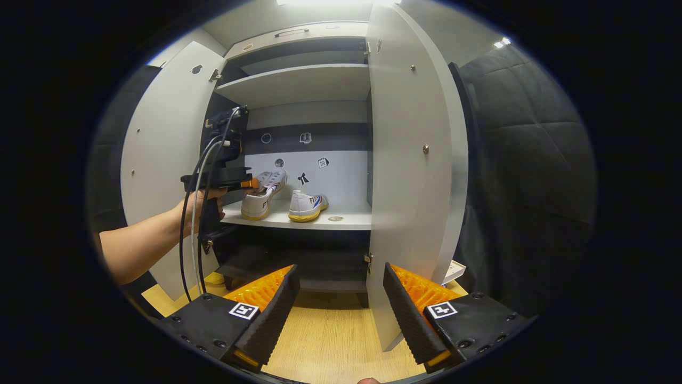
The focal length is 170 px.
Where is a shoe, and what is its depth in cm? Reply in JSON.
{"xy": [309, 204], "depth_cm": 38.0}
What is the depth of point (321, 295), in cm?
45.4
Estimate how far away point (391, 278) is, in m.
0.117
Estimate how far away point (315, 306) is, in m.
0.395
